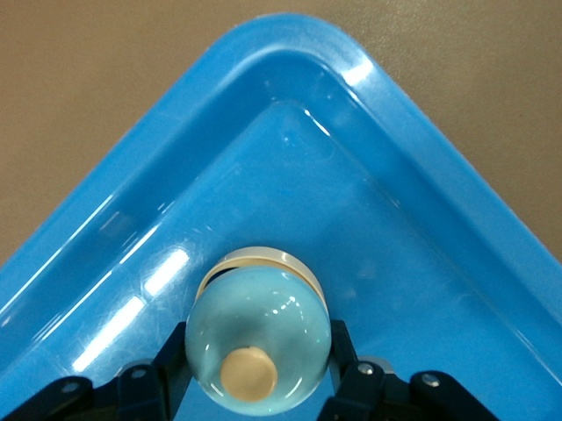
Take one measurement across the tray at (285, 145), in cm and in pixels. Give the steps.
Real size ≈ 16.8 cm
Edges: (53, 214), (516, 217)
Apparent size = √((516 - 53)² + (217 - 214)²) = 463 px
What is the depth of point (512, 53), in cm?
14.3
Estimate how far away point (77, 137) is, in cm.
15.6
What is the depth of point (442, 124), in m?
0.148
